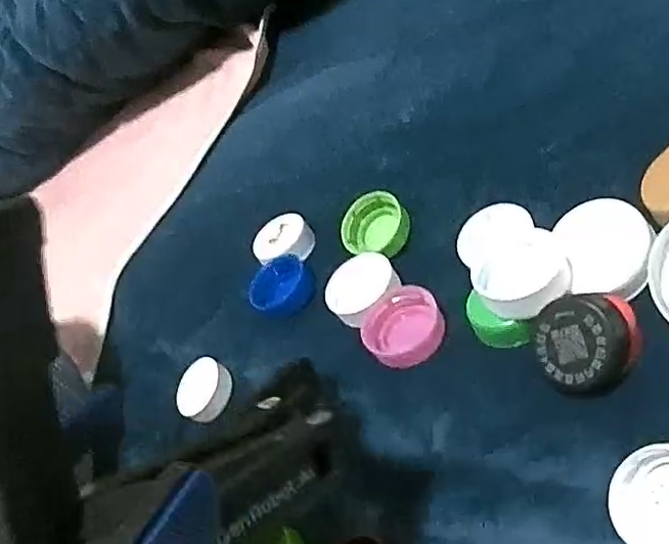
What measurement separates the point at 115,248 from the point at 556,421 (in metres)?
0.371

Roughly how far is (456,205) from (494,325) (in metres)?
0.081

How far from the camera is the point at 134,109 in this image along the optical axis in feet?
2.160

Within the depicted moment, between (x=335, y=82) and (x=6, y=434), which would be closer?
(x=6, y=434)

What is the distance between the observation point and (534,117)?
0.274 m

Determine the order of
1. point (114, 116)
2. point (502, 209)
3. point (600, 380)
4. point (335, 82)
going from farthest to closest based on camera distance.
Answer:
point (114, 116) > point (335, 82) > point (502, 209) > point (600, 380)

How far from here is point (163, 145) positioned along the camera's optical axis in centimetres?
53.5

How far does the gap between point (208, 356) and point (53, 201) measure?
43.9 cm

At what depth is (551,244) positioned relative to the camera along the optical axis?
197 millimetres

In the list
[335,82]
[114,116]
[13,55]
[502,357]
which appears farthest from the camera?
[114,116]

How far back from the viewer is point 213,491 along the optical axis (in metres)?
0.114

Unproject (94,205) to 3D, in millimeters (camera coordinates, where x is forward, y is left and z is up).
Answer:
(549, 223, 62)

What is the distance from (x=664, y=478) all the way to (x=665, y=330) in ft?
0.172

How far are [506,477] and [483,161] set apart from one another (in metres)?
0.150

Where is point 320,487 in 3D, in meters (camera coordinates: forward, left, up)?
(0.164, 0.005, -0.058)

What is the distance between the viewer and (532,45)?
1.015 feet

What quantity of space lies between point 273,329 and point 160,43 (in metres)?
0.386

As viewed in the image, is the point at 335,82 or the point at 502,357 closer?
the point at 502,357

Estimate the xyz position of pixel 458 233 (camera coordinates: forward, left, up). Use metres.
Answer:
(0.255, -0.051, 0.016)

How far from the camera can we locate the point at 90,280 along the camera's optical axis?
17.97 inches

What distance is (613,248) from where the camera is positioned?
7.48 inches

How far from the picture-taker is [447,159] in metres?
0.294

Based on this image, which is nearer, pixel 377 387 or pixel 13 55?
pixel 377 387
